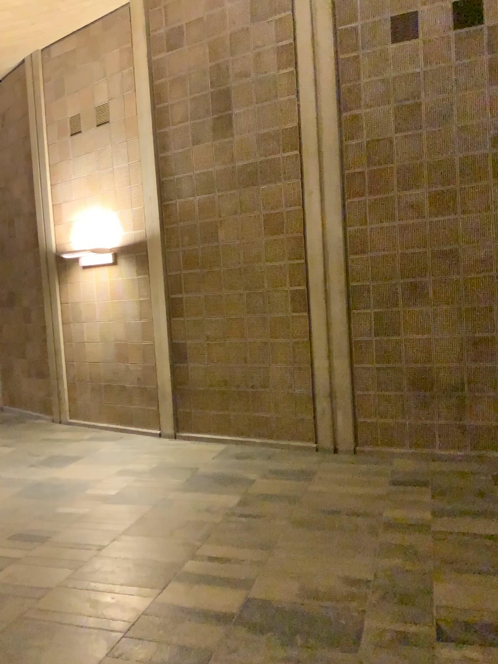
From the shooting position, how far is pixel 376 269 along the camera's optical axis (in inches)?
196

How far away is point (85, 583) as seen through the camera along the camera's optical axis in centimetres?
298

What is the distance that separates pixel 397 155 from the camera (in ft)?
15.9

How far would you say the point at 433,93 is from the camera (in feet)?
15.4

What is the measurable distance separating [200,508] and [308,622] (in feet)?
5.13

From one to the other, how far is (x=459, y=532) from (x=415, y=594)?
31.1 inches

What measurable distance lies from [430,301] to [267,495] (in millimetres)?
2183

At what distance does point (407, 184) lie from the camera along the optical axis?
4.80 m

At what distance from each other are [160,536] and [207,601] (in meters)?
0.85

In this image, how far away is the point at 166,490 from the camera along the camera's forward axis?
434 cm

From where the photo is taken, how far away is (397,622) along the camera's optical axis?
2482mm

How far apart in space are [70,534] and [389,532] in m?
2.06

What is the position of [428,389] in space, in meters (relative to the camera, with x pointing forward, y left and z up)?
(4.86, -1.59, -0.57)

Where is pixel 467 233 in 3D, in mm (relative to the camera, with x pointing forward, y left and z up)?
(4645, -1848, 770)

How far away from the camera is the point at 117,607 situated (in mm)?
2734

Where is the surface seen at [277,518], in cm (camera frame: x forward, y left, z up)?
(370, -20, -131)

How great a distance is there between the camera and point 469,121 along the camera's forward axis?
458cm
